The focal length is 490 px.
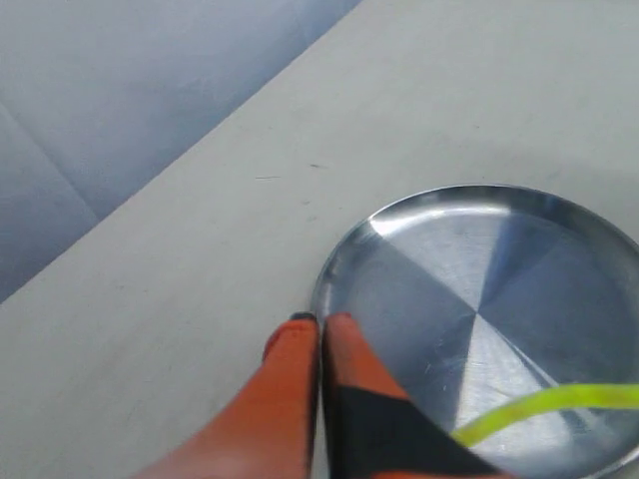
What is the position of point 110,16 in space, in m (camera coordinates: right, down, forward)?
(-0.265, -0.255, 0.630)

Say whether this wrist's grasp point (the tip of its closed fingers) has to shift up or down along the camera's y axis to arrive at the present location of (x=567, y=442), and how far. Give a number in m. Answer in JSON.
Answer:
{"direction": "down", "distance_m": 0.113}

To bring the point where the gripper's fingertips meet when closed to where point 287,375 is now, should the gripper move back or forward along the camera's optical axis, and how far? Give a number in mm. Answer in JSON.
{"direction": "back", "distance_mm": 34}

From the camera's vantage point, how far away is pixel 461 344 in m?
0.382

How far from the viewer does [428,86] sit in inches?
24.89

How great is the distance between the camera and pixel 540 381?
350mm

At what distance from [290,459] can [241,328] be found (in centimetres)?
38.5

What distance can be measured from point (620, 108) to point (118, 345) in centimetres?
55.7

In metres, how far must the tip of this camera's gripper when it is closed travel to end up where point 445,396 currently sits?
0.271

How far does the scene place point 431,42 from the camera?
2.317ft

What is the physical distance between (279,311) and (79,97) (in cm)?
41.6

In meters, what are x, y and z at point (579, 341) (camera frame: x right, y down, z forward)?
(0.191, 0.091, 0.364)

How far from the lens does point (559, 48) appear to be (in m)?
0.622

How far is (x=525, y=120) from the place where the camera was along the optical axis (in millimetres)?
545

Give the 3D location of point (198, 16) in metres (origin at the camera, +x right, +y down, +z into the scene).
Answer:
(-0.176, -0.292, 0.720)

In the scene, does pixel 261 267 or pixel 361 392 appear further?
pixel 261 267

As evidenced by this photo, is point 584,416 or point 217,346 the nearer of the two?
point 584,416

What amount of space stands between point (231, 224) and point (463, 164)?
0.256m

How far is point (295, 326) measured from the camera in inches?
4.12

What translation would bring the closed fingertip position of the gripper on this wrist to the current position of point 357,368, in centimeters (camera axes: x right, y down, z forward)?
(0.5, -0.5, -3.1)

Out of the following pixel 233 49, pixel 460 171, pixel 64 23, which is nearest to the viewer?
pixel 460 171

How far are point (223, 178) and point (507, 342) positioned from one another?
0.369 metres

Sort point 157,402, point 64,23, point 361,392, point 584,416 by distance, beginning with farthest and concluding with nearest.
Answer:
point 64,23, point 157,402, point 584,416, point 361,392

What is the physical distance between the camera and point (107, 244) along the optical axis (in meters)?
0.555

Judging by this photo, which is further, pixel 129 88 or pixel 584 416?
pixel 129 88

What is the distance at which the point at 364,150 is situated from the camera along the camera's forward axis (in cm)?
57.2

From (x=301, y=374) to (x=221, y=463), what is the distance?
0.091 feet
